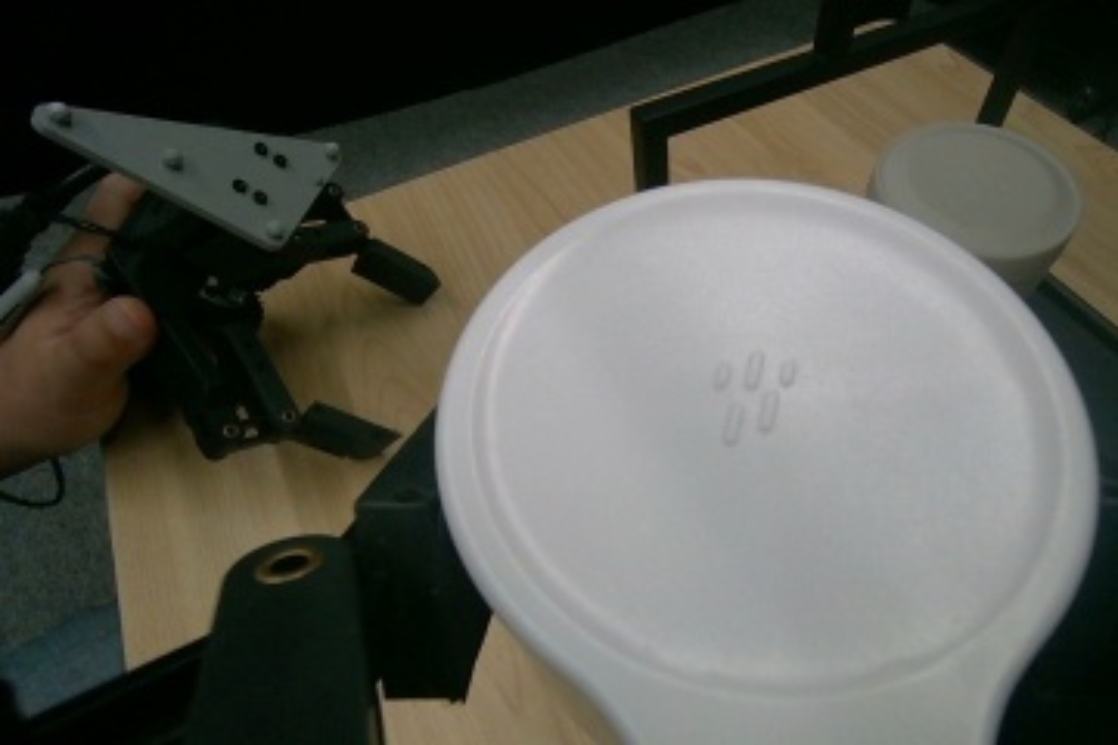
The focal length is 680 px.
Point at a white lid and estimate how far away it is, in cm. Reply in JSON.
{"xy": [967, 175], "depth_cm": 18.9}
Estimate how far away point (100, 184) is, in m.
0.265
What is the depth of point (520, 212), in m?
0.410
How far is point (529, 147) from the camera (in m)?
0.448
